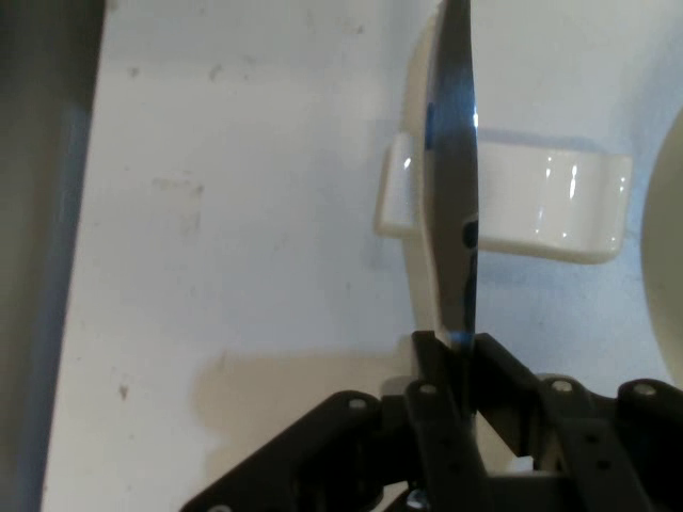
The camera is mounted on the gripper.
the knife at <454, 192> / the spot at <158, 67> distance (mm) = 135
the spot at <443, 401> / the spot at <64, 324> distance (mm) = 162
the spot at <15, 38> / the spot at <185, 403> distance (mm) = 368
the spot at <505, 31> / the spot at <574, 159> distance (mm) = 55
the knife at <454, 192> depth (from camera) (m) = 0.160
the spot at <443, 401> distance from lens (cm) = 13.1
